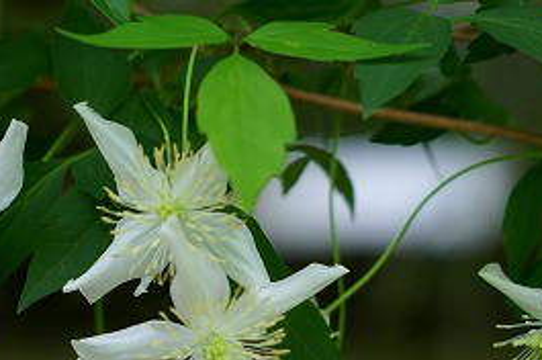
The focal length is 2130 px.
Prompt: longest dimension the green leaflet at [318, 41]
Use centimetres.
Response: About 3 cm.

Prompt: How far into the scene is the flower petal at [129, 346], counting from the camera in centimetres?
Response: The camera is 42 cm from the flower petal at [129, 346].

Prompt: Is the green foliage at [246, 123]'s width under 2.7 cm? (yes/no)
Response: yes

